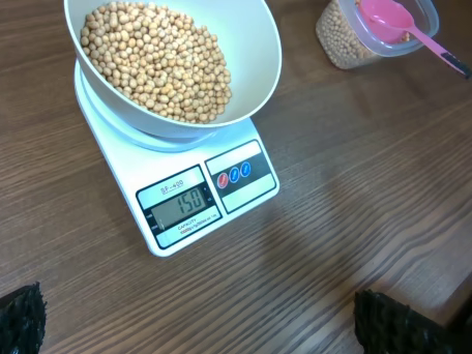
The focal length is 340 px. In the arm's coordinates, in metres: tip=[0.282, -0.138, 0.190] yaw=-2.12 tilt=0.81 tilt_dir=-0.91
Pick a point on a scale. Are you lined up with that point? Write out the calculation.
Scale: at (194, 181)
Spot straight below the gripper: (120, 293)
Error right in the image ≈ 0.055 m
Error up in the image ≈ 0.098 m
Image right, in the arm's axes = (cos(yaw), sin(yaw)) = (cos(-2.12), sin(-2.12)) = (-0.522, -0.853)
Image up, in the arm's axes = (-sin(yaw), cos(yaw)) = (0.853, -0.522)
Move = error right · image right + error up · image up = 0.055 · (-0.522, -0.853) + 0.098 · (0.853, -0.522) = (0.055, -0.098) m
Goal = tip + move = (0.282, -0.138) + (0.055, -0.098) = (0.337, -0.236) m
Length of the move = √(0.055² + (-0.098)²) = 0.112 m
Lined up (within 0.02 m)? 0.112 ≥ 0.02, so no
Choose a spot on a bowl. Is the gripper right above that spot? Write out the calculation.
Bowl: at (238, 20)
Spot straight below the gripper: (120, 293)
Error right in the image ≈ 0.074 m
Error up in the image ≈ 0.237 m
Image right, in the arm's axes = (cos(yaw), sin(yaw)) = (cos(-2.12), sin(-2.12)) = (-0.522, -0.853)
Image up, in the arm's axes = (-sin(yaw), cos(yaw)) = (0.853, -0.522)
Move = error right · image right + error up · image up = 0.074 · (-0.522, -0.853) + 0.237 · (0.853, -0.522) = (0.164, -0.187) m
Goal = tip + move = (0.282, -0.138) + (0.164, -0.187) = (0.446, -0.325) m
Length of the move = √(0.164² + (-0.187)²) = 0.249 m
Lined up (within 0.02 m)? 0.249 ≥ 0.02, so no
